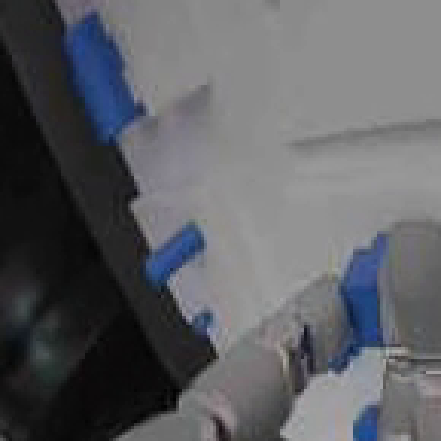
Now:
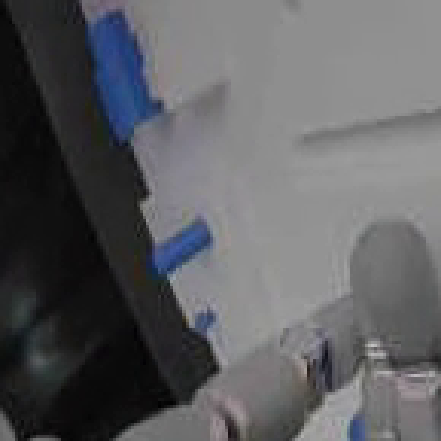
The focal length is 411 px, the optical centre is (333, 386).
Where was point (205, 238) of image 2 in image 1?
[198, 242]
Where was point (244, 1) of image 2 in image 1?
out of view
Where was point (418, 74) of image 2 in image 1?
[415, 81]
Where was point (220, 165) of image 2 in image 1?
[210, 167]
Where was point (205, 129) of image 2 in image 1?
[191, 132]
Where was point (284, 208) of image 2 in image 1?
[278, 212]
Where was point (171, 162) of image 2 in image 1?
[159, 166]
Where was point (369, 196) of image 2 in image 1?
[366, 205]
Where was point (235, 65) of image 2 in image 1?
[219, 66]
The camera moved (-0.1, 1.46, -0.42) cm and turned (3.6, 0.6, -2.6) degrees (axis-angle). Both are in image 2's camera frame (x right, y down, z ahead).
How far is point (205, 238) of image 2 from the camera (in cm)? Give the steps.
In image 1: (198, 242)
Lens distortion: too large to triangulate
Depth ≈ 23.2 cm
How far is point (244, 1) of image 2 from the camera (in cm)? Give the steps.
In image 1: out of view, so can't triangulate
Depth ≈ 13.8 cm
